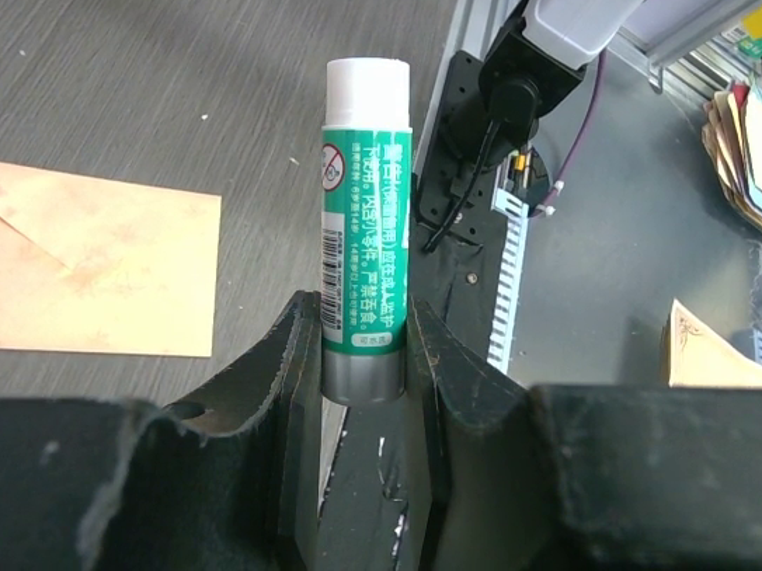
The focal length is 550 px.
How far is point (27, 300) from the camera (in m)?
0.31
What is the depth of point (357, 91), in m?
0.11
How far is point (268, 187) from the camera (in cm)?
41.0
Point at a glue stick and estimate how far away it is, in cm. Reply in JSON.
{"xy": [368, 90], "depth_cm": 11.0}
